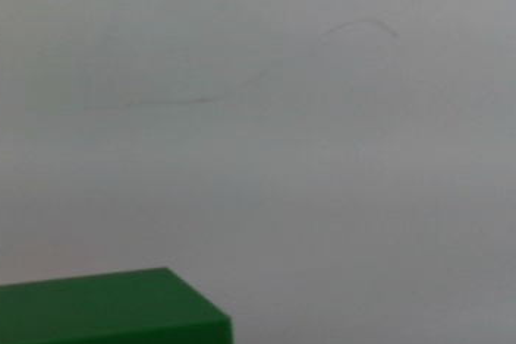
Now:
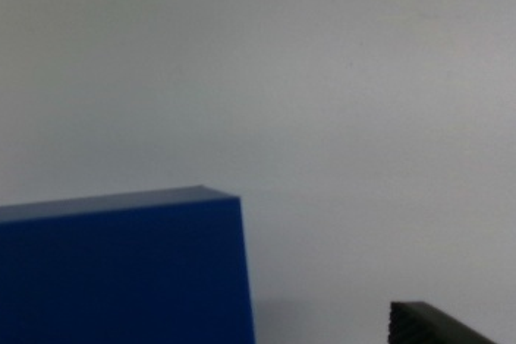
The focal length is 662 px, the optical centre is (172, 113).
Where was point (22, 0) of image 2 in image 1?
out of view
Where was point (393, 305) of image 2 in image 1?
out of view
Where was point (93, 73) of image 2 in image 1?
out of view
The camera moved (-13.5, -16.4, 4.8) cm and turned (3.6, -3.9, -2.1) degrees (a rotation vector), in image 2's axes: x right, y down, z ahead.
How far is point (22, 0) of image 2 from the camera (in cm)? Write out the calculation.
Match in image 1: out of view, so can't triangulate
Depth by eye ~ 15.0 cm
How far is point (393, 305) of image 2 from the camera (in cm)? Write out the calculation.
Match in image 1: out of view, so can't triangulate
Depth by eye ~ 10.9 cm
